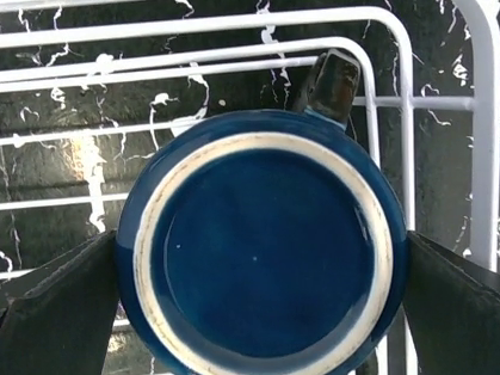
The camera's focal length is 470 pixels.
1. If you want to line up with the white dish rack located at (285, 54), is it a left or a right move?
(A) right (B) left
A
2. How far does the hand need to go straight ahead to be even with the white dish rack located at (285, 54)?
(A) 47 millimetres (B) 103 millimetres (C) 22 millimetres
B
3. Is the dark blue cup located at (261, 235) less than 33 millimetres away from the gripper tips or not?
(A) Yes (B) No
A
